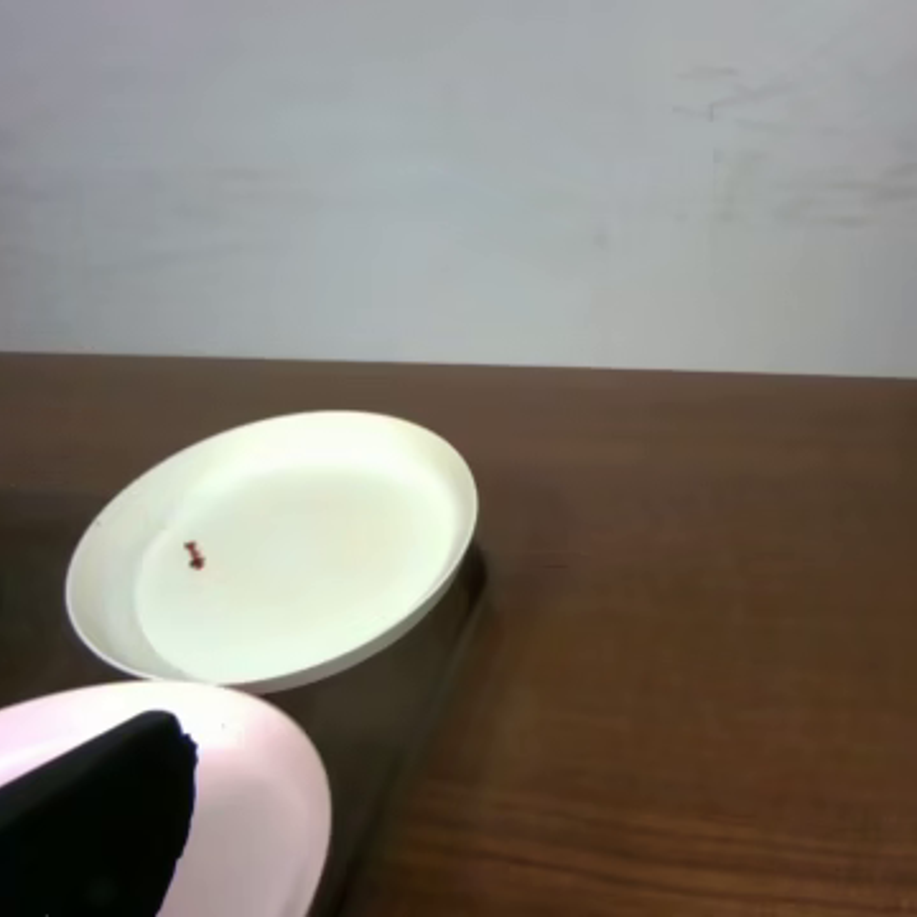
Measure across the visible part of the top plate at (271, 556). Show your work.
Real size ≈ 18.2 cm
Opposite edges: (72, 622), (475, 487)
Apparent size = √((475 − 72)² + (622 − 487)²) = 425 px
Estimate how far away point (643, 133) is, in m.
0.544
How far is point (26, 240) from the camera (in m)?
0.641
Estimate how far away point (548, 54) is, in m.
0.529
